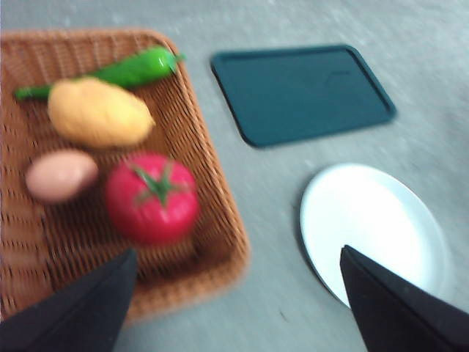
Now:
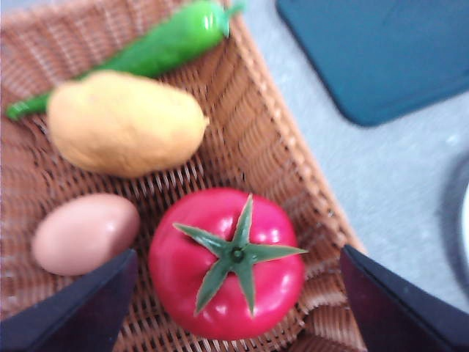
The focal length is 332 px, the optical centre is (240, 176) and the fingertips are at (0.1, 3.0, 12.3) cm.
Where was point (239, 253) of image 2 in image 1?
[162, 188]
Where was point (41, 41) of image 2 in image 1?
[46, 52]
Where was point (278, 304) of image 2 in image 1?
[180, 218]
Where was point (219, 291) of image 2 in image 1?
[147, 203]
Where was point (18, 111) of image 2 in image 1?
[23, 95]
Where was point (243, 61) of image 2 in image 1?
[182, 90]
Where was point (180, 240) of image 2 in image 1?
[127, 175]
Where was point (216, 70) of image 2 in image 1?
[163, 94]
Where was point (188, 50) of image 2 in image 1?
[146, 76]
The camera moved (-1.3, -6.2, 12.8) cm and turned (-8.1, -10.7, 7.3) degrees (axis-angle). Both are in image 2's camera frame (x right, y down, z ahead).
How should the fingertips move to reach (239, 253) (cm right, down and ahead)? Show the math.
Same point in image 1: (162, 188)
Lens distortion: small
With the camera's turn undone = (162, 188) rotated by (8.1, 10.7, -7.3) degrees = (224, 147)
Parallax in y = 147 - 253 = -106 px
Pixels from centre = 147 - 176 = -29 px
Depth = (focal length * move down - pixels from centre * move ahead) / parallax = (332 * (-6.2) - (-29) * 12.8) / (-106) = (-2058.4 - (-371.2)) / (-106) = -1687.2 / (-106) = 15.9 cm
Right of the camera = (x - centre x) * depth / focal length = (239 - 240) * 15.9 / 332 = 0.0 cm
Down from the camera = (y - centre y) * depth / focal length = (253 - 176) * 15.9 / 332 = 3.7 cm
From the fingertips = (right, down, depth) - fingertips = (0.0, 3.7, 15.9) - (0.1, 3.0, 12.3) = (-0.1, 0.7, 3.6) cm
Between the fingers? no
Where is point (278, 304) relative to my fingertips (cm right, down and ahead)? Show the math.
Same point in image 1: (180, 218)
Lens distortion: small
With the camera's turn undone = (180, 218) rotated by (8.1, 10.7, -7.3) degrees = (246, 174)
Parallax in y = 174 - 304 = -130 px
Pixels from centre = 174 - 176 = -2 px
Depth = (focal length * move down - pixels from centre * move ahead) / parallax = (332 * (-6.2) - (-2) * 12.8) / (-130) = (-2058.4 - (-25.6)) / (-130) = -2032.8 / (-130) = 15.6 cm
Right of the camera = (x - centre x) * depth / focal length = (278 - 240) * 15.6 / 332 = 1.8 cm
Down from the camera = (y - centre y) * depth / focal length = (304 - 176) * 15.6 / 332 = 6.0 cm
From the fingertips = (right, down, depth) - fingertips = (1.8, 6.0, 15.6) - (0.1, 3.0, 12.3) = (1.7, 3.0, 3.3) cm
Between the fingers? no
